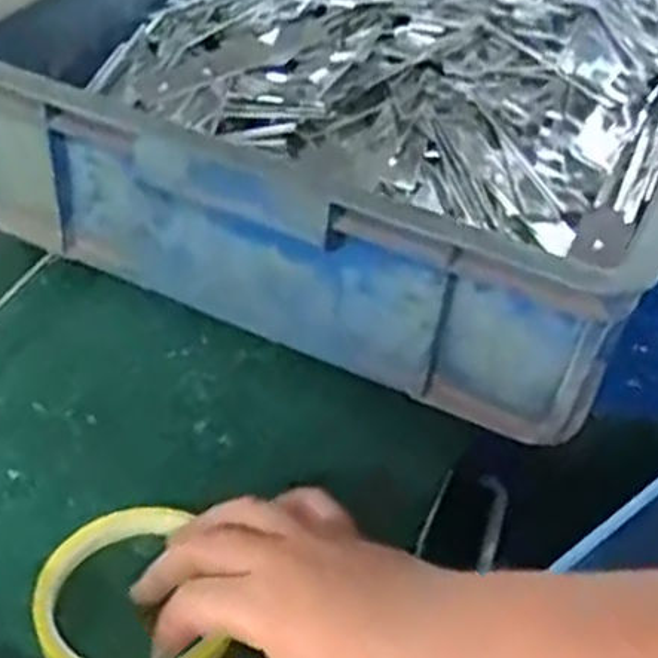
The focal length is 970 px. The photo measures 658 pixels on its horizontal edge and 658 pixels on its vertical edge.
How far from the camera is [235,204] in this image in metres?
0.499

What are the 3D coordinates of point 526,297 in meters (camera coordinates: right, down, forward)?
(0.094, -0.015, 0.464)

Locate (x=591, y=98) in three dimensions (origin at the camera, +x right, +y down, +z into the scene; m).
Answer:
(0.195, -0.171, 0.731)

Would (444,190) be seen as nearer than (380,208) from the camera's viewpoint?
No

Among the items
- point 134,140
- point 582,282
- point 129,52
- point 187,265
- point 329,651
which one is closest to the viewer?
point 329,651

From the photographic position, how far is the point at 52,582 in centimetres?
42.7

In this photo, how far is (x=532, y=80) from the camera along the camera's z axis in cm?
76.6

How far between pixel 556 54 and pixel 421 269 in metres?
0.336

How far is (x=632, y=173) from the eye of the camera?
0.682 meters

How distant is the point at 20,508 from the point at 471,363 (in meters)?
0.240

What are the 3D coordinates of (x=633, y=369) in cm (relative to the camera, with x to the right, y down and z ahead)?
(49.4, 6.6, 158.3)

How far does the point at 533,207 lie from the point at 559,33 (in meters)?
0.167

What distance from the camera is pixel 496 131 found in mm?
724

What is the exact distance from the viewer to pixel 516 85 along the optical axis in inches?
30.46

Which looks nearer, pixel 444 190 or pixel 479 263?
pixel 479 263

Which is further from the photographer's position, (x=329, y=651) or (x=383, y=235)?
(x=383, y=235)

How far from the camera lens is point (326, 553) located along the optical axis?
0.396m

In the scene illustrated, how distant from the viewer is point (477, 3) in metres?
0.777

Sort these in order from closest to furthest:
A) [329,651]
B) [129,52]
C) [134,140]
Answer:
1. [329,651]
2. [134,140]
3. [129,52]

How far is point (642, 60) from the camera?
728 mm

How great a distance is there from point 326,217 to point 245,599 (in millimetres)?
189

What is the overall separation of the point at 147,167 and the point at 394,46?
296 millimetres

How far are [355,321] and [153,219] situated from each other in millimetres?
132
